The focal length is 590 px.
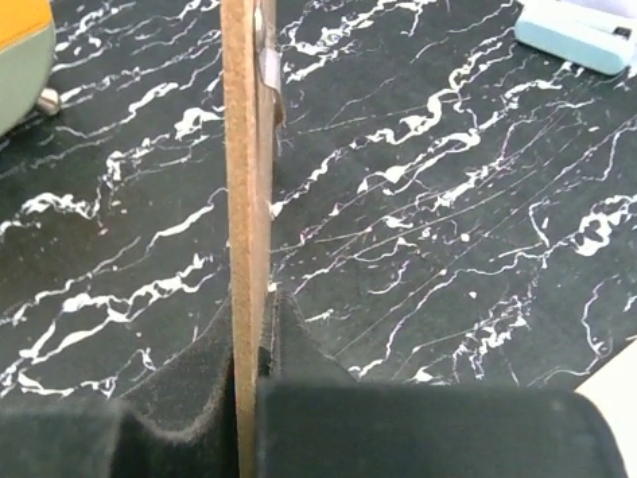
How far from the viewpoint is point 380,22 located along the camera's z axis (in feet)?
1.94

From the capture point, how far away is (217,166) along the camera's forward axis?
1.628 ft

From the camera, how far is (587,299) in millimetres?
427

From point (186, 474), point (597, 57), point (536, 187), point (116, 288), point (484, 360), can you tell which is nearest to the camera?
point (186, 474)

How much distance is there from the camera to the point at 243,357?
0.290 feet

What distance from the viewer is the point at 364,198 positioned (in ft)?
1.56

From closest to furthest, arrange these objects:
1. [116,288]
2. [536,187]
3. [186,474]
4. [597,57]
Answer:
[186,474]
[116,288]
[536,187]
[597,57]

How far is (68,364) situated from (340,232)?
8.74 inches

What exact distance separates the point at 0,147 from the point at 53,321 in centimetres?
19.4

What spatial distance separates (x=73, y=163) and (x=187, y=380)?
469 mm

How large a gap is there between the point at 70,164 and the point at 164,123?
3.56 inches

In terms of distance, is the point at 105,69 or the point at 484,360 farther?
the point at 105,69

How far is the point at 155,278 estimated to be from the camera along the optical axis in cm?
44.0

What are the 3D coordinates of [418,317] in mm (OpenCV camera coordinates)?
(70, 55, 421)

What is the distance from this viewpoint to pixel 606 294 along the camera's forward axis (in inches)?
16.89

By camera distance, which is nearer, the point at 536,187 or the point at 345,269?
the point at 345,269

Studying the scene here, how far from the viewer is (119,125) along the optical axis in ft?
1.72

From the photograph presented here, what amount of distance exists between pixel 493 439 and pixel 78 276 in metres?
0.45

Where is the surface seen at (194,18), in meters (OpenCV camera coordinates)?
(-0.131, -0.232, 0.602)

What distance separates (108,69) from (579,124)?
1.451ft

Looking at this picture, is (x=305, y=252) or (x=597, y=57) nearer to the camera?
(x=305, y=252)

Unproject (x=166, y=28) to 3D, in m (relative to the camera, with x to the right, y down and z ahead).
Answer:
(-0.158, -0.217, 0.593)

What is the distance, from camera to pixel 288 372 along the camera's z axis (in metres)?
0.09
